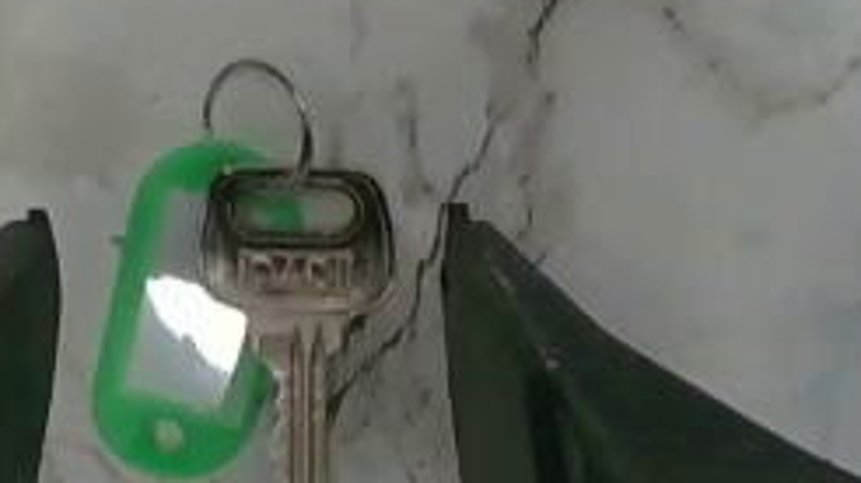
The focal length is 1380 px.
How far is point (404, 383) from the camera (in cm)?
18.1
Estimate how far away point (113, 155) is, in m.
0.18
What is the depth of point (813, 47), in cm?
16.0
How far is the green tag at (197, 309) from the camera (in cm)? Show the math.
Real size ≈ 1.9 cm
Edges: (112, 292), (246, 319)
Apparent size = √((246 − 112)² + (319 − 292)²) = 137 px
Distance from the camera = focal length × real size ÷ apparent size = 1380 × 1.9 ÷ 137 = 19.1 cm
